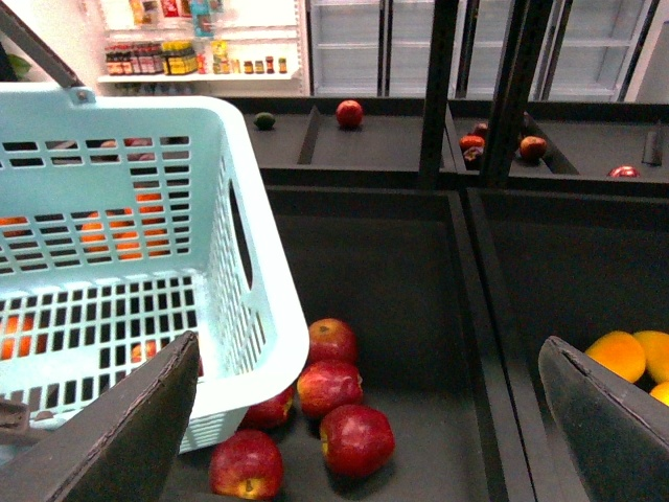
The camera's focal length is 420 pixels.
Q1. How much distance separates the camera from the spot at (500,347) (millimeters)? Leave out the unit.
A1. 570

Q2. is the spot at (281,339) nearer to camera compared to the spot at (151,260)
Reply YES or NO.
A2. YES.

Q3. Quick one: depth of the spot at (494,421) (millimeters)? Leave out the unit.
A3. 475

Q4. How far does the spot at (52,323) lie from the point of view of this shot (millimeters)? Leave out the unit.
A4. 424

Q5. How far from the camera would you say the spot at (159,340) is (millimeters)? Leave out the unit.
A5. 431

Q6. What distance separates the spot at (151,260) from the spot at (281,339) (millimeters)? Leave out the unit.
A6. 286

